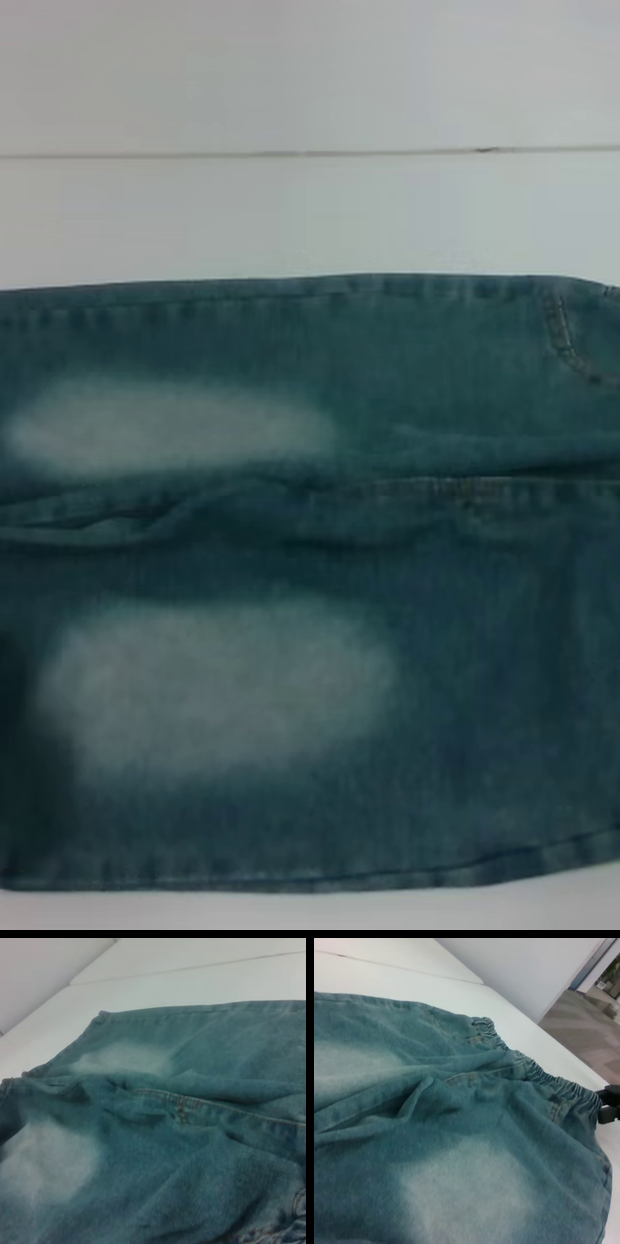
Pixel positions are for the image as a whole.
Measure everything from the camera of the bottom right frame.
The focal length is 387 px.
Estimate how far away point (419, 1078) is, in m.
0.33
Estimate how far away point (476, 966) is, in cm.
101.0
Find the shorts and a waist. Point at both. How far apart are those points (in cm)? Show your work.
Shorts: pixel (404, 1130), depth ≈ 31.3 cm
Waist: pixel (532, 1068), depth ≈ 54.2 cm
Difference across the image ≈ 18.3 cm
Depth difference = 54.2 - 31.3 = 22.9 cm
Total distance = √(difference across the image² + depth difference²) = √(18.3² + 22.9²) = 29.3 cm
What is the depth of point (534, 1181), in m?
0.36
